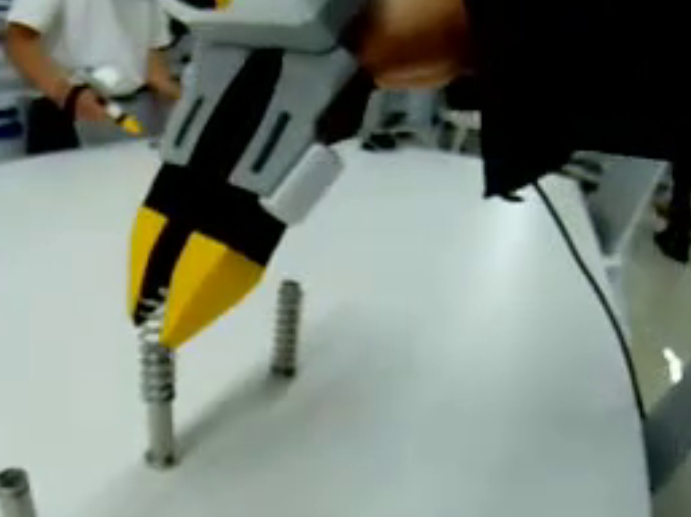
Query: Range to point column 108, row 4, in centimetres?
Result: Around 126.6 cm.
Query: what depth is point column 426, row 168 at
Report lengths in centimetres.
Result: Looks like 128.7 cm.
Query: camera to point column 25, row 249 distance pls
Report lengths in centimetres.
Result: 51.6 cm, roughly.
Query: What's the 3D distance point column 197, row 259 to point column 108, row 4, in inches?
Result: Roughly 53.1 in.
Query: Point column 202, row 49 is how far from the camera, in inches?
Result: I'd estimate 9.5 in.
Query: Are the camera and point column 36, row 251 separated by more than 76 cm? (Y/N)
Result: N
